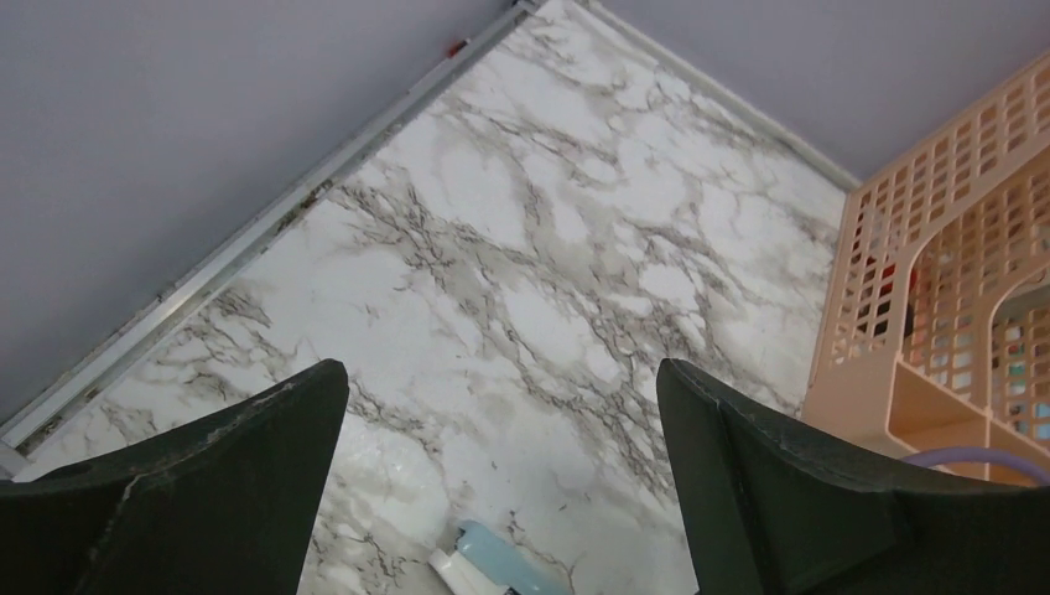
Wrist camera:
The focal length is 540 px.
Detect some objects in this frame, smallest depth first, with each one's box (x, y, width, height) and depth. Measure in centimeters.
light blue plastic object: [456, 521, 116, 74]; 31.8 cm
beige plastic basket: [802, 53, 248, 417]; 48.9 cm

